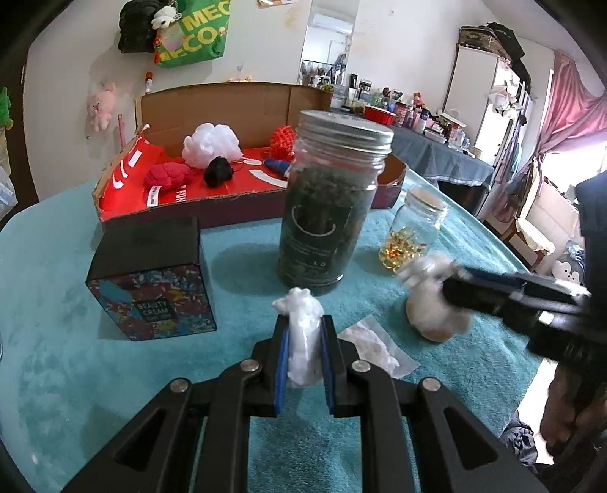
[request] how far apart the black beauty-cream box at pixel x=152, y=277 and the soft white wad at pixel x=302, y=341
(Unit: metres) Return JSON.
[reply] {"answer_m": 0.080}
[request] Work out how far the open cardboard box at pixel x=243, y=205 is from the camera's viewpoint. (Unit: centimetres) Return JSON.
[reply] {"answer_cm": 21.4}
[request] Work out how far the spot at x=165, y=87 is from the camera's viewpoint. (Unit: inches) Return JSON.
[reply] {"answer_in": 30.5}
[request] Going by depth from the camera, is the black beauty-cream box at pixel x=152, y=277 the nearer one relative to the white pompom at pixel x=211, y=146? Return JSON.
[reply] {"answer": true}
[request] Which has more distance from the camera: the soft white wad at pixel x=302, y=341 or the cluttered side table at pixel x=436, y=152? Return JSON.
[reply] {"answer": "cluttered side table"}
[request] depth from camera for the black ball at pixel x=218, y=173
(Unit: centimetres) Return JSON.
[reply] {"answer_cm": 26.5}
